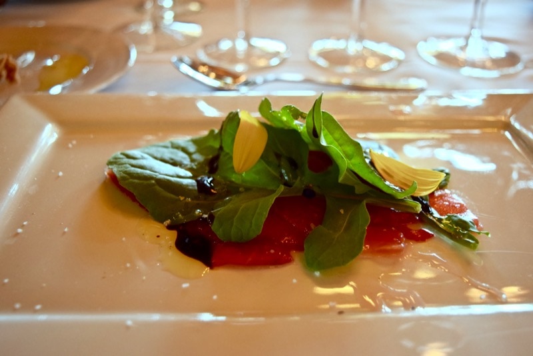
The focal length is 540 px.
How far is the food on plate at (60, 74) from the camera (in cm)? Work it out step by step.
Opposite edges: (38, 81), (87, 59)
Physical size across the view: about 3.8 cm
Size in pixels = sqrt((87 - 38)^2 + (81 - 59)^2) = 54 px
Depth = focal length * physical size / size in pixels = 540 * 3.8 / 54 = 38.0 cm
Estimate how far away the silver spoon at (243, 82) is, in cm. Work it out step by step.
Opposite edges: (172, 64), (425, 88)
Physical size across the view: about 17.4 cm
Size in pixels = sqrt((425 - 172)^2 + (88 - 64)^2) = 254 px
Depth = focal length * physical size / size in pixels = 540 * 17.4 / 254 = 37.0 cm
